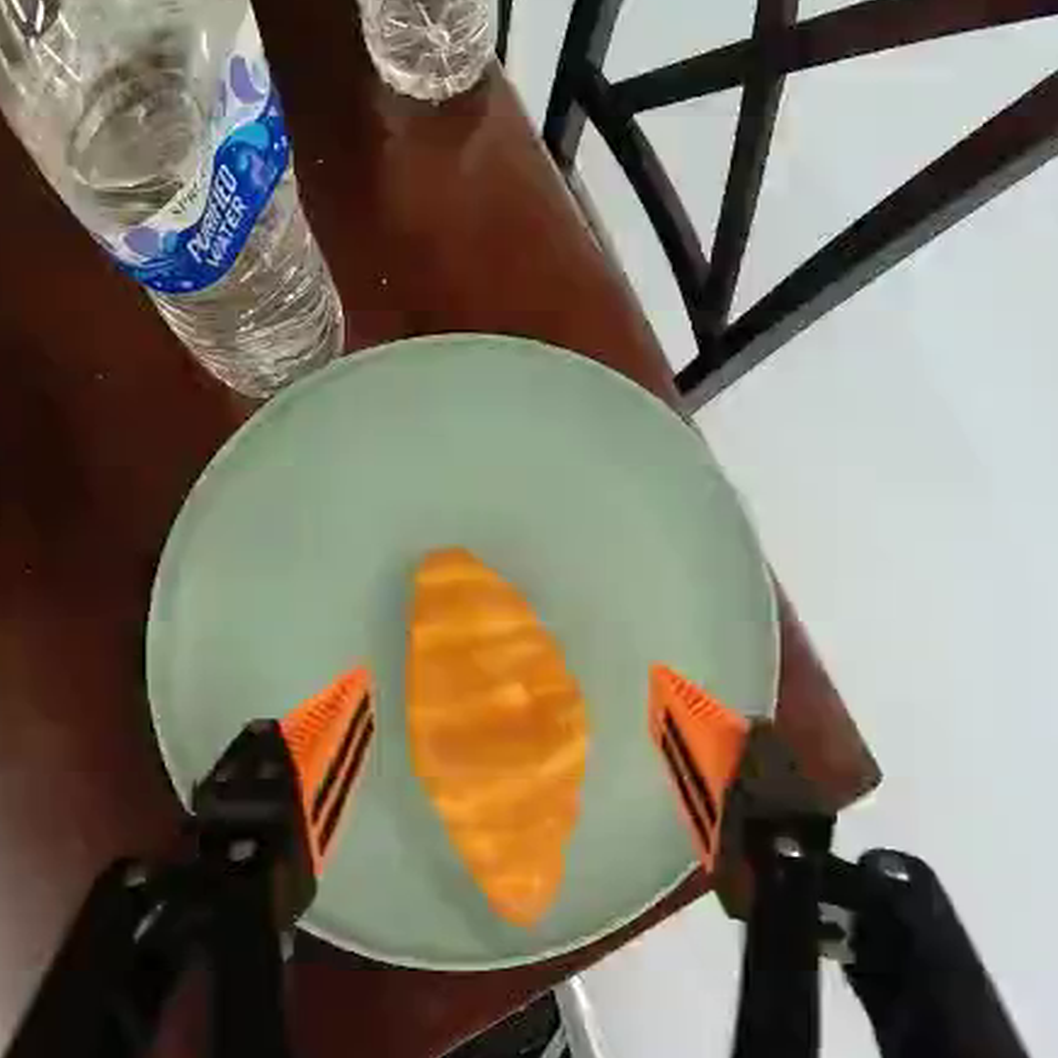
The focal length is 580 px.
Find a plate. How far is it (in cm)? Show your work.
Location: (537, 435)
Edge pixels: (345, 947), (576, 354)
Span in the image = √((576 − 345)² + (947 − 354)²) = 636 px
Actual span ≈ 25.8 cm
Depth = focal length × actual span ÷ span in the image = 580 × 25.8 ÷ 636 = 23.5 cm
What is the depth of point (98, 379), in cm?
25.0
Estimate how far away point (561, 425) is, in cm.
25.8
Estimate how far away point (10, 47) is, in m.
0.11
